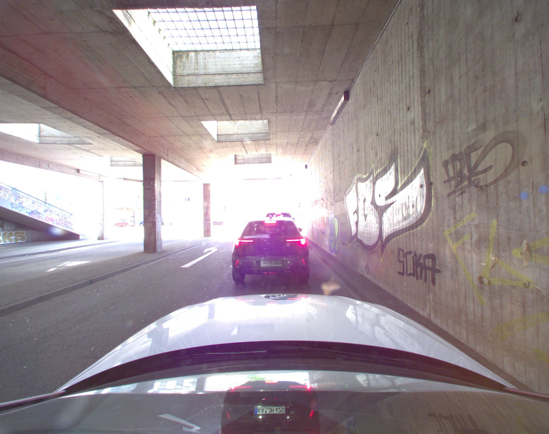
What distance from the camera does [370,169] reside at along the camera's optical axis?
4.49 m

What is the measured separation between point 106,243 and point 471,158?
18.7 meters

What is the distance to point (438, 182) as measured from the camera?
2599 millimetres

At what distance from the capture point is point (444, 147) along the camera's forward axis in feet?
8.19

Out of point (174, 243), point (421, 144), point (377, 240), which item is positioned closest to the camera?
point (421, 144)

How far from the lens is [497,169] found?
1.91 m

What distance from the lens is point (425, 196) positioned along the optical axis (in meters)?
2.81

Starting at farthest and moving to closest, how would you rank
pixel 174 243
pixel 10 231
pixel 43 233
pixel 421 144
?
pixel 43 233 > pixel 10 231 > pixel 174 243 > pixel 421 144

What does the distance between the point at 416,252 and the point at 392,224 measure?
2.34 ft

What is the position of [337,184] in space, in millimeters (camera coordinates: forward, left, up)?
(6845, -1974, 1015)

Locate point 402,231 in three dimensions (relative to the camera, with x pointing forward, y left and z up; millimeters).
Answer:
(3339, -2013, -248)

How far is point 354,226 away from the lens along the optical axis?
5.51 m

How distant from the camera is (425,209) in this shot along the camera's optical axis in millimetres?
2828

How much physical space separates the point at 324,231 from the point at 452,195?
6.61 meters

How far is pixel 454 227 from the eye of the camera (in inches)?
93.9

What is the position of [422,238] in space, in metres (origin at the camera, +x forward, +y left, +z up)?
(2.90, -2.04, -0.32)

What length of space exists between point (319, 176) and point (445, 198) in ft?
24.1

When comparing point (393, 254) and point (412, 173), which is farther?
point (393, 254)

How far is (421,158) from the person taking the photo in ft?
9.37

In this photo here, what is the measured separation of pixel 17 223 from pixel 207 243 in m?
12.8

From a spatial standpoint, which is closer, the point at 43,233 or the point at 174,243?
the point at 174,243

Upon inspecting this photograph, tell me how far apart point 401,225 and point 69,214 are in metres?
23.1

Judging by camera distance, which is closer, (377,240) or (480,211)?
(480,211)
